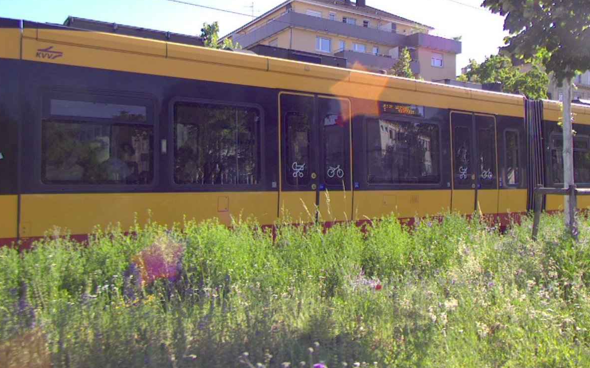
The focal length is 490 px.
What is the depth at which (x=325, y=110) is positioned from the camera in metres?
8.57

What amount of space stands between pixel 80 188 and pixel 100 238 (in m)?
0.67

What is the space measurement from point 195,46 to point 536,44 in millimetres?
4752

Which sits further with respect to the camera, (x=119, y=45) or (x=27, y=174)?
(x=119, y=45)

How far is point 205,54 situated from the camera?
722cm

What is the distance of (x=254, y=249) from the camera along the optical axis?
7.03 m

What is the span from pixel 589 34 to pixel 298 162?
4509 millimetres

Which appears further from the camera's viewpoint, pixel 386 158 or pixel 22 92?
pixel 386 158

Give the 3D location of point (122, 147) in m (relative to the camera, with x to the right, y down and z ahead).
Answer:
(-2.55, -0.52, 7.15)

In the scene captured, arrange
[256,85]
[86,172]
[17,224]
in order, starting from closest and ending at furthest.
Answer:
[17,224], [86,172], [256,85]

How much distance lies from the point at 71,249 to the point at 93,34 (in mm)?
2700

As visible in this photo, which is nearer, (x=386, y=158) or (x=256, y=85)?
(x=256, y=85)

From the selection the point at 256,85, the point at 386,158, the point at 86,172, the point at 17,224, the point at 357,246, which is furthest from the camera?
the point at 386,158

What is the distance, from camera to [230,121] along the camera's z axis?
24.9ft

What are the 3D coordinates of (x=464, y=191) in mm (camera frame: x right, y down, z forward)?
(3570, 155, 10411)

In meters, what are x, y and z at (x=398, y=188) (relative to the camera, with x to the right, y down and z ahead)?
(1.95, 0.09, 9.34)

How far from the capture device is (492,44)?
6.42 metres

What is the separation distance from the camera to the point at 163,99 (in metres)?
6.94

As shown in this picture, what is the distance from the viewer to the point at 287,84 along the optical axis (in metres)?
8.01

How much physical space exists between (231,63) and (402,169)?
4030 millimetres

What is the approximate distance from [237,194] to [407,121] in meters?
3.89

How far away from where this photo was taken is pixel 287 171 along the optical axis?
816 centimetres

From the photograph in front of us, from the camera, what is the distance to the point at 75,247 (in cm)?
549
